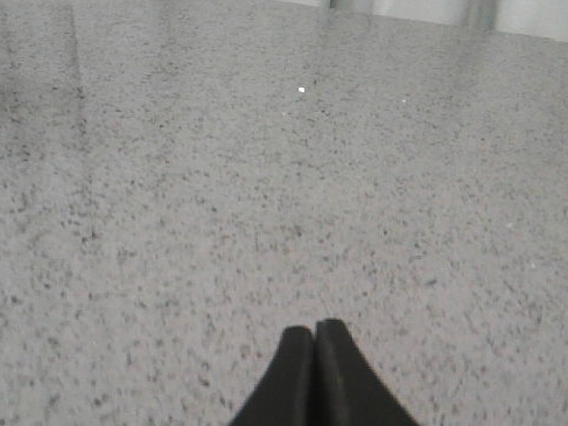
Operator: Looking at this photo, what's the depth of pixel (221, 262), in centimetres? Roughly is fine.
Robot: about 25 centimetres
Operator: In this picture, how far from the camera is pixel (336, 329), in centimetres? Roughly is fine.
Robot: about 11 centimetres
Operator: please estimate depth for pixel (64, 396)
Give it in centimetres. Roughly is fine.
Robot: about 19 centimetres
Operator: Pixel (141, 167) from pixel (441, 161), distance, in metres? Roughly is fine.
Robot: about 0.17 metres
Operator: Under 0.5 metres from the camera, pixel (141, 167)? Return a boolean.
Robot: true
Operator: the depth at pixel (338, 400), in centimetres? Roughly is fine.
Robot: about 8 centimetres
